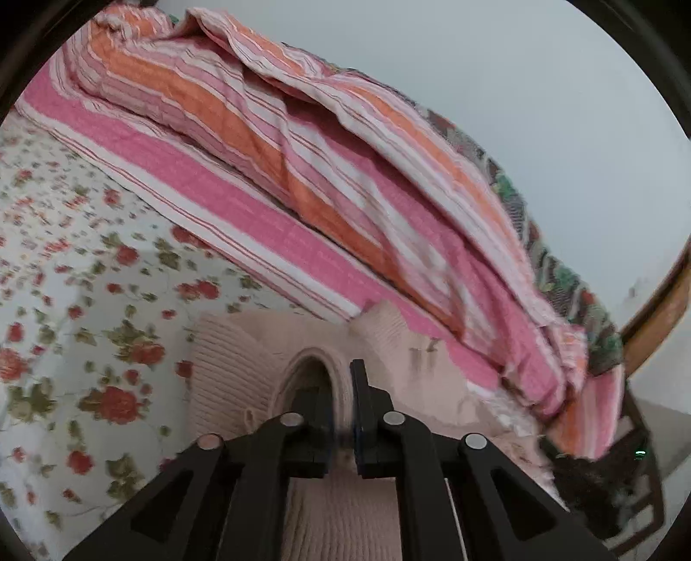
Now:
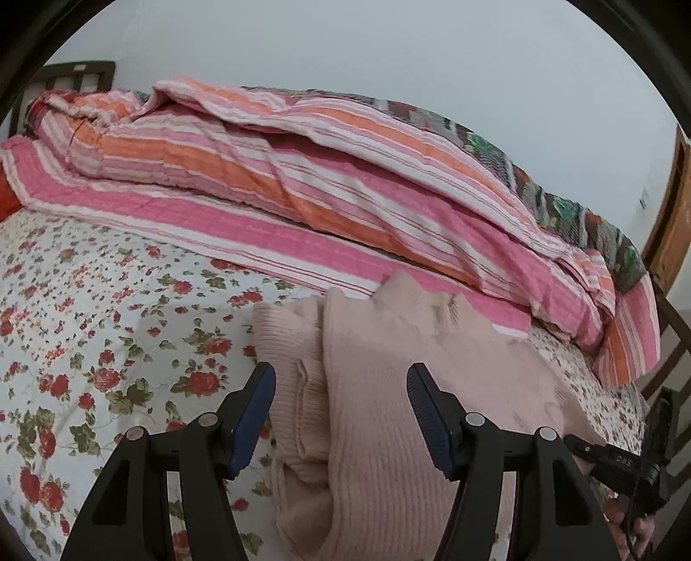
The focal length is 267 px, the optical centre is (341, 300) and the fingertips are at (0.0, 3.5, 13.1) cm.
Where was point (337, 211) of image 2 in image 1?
[338, 210]
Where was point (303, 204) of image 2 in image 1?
[301, 190]
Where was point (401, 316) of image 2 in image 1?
[375, 353]
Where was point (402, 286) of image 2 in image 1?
[384, 318]
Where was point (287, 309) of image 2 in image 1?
[245, 320]
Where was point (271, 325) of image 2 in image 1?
[220, 337]
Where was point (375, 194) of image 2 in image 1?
[388, 206]
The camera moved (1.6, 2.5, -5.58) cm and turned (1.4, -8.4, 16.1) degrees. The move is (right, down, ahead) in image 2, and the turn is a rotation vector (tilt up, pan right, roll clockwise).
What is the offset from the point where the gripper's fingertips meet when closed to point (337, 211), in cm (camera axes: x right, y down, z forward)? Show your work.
In image 1: (338, 210)
Lens distortion: too large to triangulate
Estimated depth: about 33.7 cm
Right of the camera: about -0.5 cm
Down from the camera: about -11.7 cm
Offset = (right, down, depth) - fingertips = (-0.5, -11.7, 33.7) - (0.0, 3.5, 13.1) = (-0.5, -15.2, 20.6) cm
If I closed now, would that point be between the fingertips? no
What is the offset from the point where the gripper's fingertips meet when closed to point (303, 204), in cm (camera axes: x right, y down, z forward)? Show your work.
In image 1: (301, 190)
Lens distortion: too large to triangulate
Estimated depth: about 33.1 cm
Right of the camera: about -5.0 cm
Down from the camera: about -12.6 cm
Offset = (right, down, depth) - fingertips = (-5.0, -12.6, 33.1) - (0.0, 3.5, 13.1) = (-5.0, -16.1, 20.0) cm
If I closed now, would that point be between the fingertips? no
